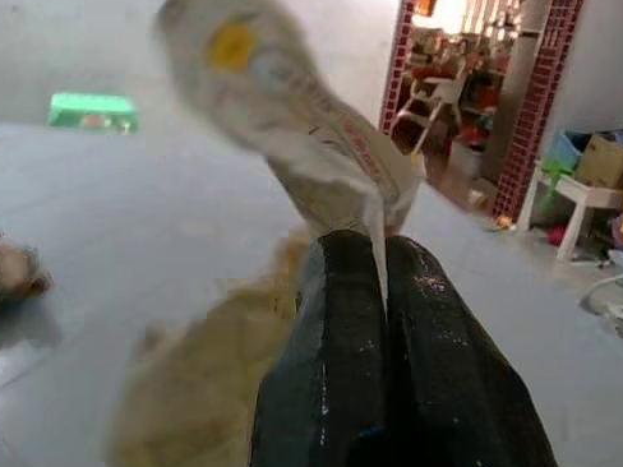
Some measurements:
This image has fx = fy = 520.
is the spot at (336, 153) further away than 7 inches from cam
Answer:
No
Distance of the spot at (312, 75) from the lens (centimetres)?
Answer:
13.3 centimetres
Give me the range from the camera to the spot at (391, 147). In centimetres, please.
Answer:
12.1 centimetres
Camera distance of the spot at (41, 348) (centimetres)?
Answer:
36.0 centimetres
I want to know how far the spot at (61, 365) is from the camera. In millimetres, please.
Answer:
346 millimetres
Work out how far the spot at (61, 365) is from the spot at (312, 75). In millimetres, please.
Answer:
296 millimetres
